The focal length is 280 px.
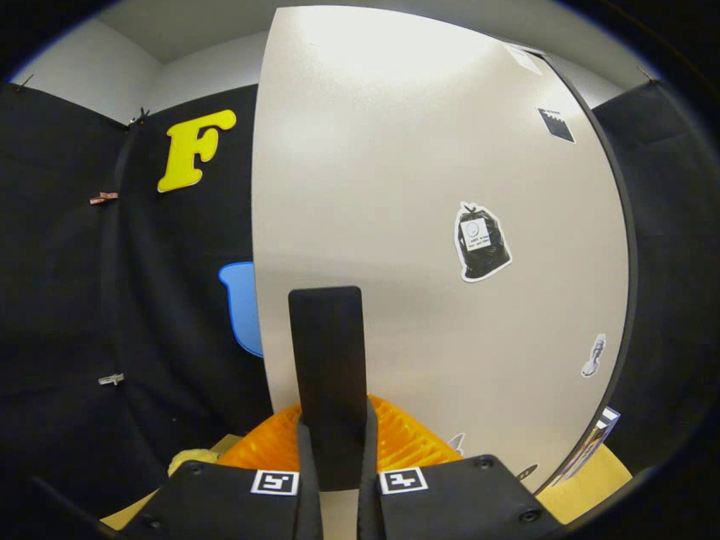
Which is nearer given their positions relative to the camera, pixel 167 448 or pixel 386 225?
pixel 386 225

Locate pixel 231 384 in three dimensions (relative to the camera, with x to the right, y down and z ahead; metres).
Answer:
(-0.354, 0.367, 0.663)

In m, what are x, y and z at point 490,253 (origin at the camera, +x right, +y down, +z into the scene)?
(0.087, -0.013, 0.174)

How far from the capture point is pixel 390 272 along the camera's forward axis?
163 mm

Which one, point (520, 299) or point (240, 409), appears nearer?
point (520, 299)

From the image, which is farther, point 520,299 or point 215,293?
point 215,293

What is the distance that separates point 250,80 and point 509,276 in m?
1.150

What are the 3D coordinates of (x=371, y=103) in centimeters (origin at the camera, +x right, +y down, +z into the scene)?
(1.1, -13.3, 16.3)

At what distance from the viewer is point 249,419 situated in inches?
25.87

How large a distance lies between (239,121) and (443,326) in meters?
0.966

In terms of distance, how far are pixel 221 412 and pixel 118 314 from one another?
0.495 m

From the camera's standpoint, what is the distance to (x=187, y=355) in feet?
2.147

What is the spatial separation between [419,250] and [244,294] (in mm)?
628

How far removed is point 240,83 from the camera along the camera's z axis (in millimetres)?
772

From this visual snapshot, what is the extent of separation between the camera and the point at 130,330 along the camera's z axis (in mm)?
645

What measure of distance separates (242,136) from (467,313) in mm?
905

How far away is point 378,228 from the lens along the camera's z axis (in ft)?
0.535

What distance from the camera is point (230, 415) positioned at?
0.654m

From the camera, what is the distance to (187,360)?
2.138 feet

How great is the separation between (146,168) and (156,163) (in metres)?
0.047

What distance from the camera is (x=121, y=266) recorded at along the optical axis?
67.8 centimetres
